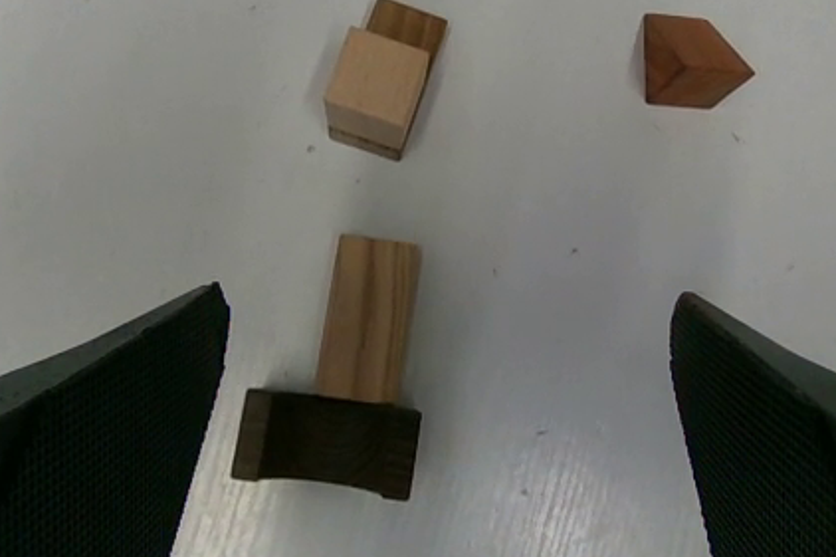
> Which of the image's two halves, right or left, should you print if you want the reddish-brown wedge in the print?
right
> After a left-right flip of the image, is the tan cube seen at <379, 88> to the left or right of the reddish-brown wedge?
right
